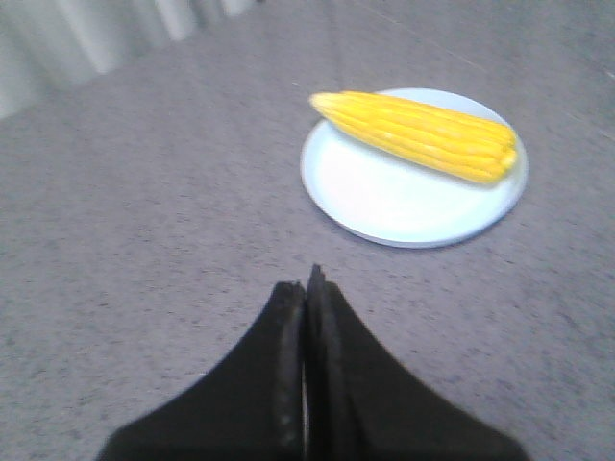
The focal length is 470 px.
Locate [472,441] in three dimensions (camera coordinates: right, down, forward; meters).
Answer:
(0.020, 0.028, 0.058)

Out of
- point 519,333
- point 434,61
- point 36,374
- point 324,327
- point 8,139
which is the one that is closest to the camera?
point 324,327

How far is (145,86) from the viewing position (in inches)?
22.90

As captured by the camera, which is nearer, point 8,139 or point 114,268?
point 114,268

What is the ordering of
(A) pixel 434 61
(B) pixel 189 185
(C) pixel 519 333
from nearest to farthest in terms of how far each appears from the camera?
(C) pixel 519 333
(B) pixel 189 185
(A) pixel 434 61

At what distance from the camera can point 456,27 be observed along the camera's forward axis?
1.809 feet

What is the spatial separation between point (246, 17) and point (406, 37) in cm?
23.2

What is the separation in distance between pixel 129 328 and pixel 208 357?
71 mm

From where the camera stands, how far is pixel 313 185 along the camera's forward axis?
40.1 centimetres

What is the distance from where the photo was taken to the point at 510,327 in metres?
0.310

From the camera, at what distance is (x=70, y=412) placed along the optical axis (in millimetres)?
323

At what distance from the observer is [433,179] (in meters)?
0.402

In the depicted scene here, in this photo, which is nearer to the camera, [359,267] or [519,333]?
[519,333]

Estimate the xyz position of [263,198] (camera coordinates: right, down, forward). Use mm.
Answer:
(-40, -10, 424)

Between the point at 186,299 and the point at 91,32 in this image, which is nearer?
the point at 186,299

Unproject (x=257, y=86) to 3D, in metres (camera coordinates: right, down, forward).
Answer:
(-0.059, -0.141, 0.543)

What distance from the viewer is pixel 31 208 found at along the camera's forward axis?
18.41 inches

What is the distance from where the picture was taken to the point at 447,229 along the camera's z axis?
36.4cm

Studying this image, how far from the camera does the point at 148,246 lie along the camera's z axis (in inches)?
16.14

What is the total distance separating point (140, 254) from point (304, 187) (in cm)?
15.3

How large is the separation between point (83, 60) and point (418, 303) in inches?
20.52

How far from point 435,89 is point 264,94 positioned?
0.186m

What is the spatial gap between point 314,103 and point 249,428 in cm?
41.1
